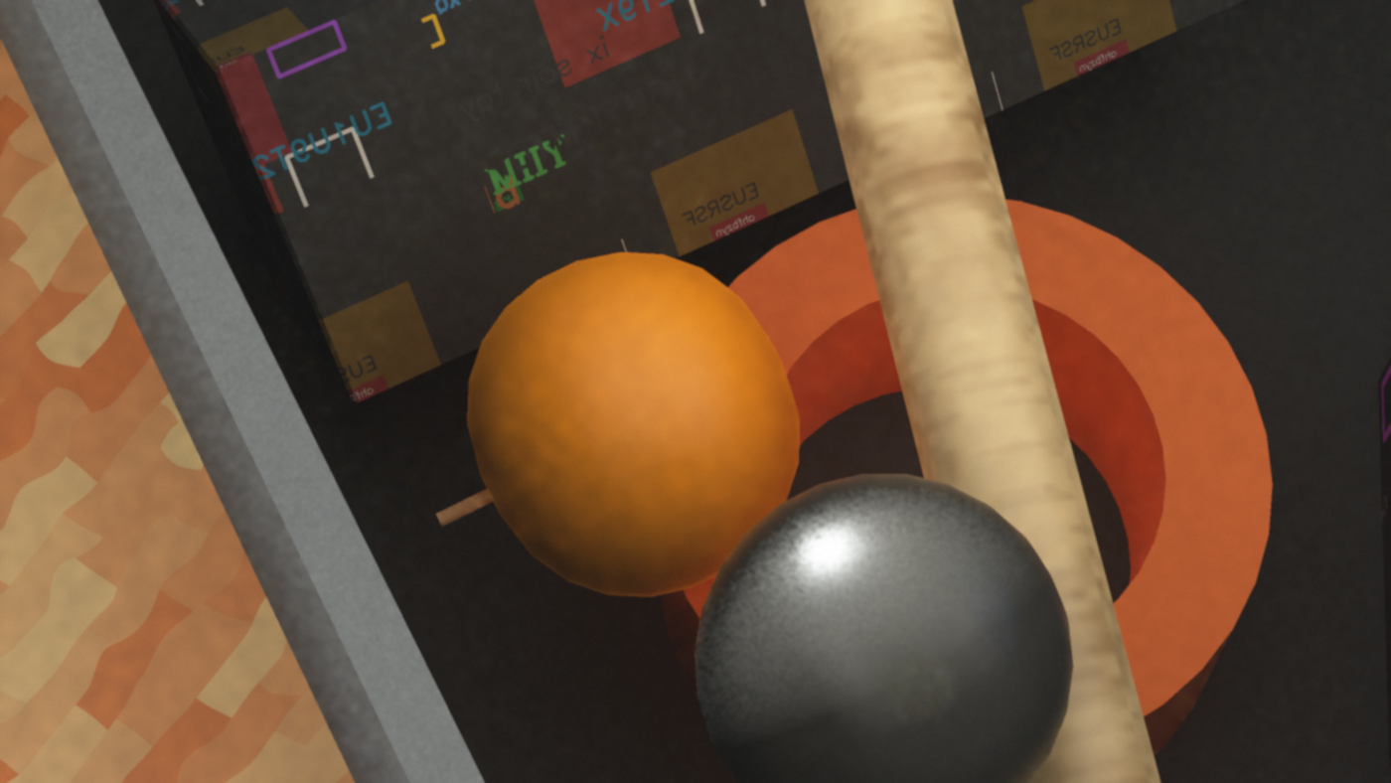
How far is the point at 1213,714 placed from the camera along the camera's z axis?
0.58m

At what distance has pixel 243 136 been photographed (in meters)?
0.53

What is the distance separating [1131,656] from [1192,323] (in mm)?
69

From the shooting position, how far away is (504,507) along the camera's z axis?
1.665 feet

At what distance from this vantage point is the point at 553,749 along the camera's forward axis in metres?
0.57

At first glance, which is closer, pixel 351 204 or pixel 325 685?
pixel 325 685

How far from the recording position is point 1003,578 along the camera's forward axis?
16.62 inches

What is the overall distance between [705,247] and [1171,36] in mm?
115

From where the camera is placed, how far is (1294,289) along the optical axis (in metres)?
0.62

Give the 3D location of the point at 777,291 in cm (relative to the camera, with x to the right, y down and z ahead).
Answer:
(1.6, -1.9, 56.2)

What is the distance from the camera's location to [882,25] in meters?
0.49

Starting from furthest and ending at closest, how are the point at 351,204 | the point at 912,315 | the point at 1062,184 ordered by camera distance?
1. the point at 1062,184
2. the point at 351,204
3. the point at 912,315

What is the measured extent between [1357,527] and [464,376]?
0.19 meters

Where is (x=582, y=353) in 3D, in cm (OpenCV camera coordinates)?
(-1.9, -0.6, 49.2)

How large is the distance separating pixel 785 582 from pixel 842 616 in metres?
0.01

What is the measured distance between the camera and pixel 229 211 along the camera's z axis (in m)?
0.62

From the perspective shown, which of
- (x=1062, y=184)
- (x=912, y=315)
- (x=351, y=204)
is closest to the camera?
(x=912, y=315)

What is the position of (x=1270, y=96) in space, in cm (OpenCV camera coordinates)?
(12.5, -6.4, 63.5)

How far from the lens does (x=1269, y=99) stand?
0.64m

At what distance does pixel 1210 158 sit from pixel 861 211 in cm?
16.4

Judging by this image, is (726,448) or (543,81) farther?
(543,81)

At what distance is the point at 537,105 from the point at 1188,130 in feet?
0.53
